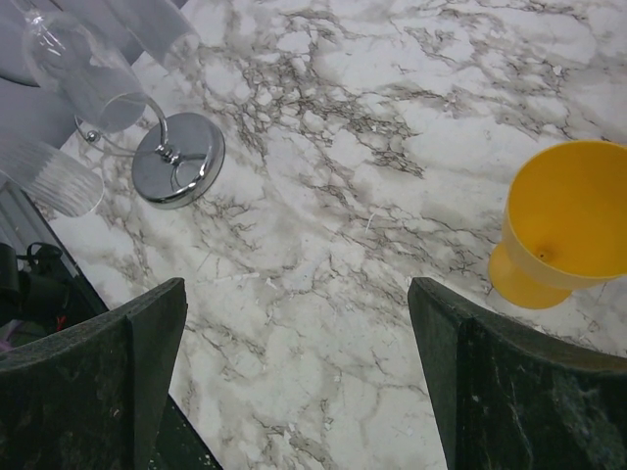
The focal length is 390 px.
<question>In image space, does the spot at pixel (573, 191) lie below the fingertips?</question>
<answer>No</answer>
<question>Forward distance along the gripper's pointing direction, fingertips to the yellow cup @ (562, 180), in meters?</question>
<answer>0.098 meters</answer>
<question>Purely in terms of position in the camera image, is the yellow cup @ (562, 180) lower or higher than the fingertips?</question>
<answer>Higher</answer>
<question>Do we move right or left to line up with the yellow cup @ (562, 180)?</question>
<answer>Right</answer>
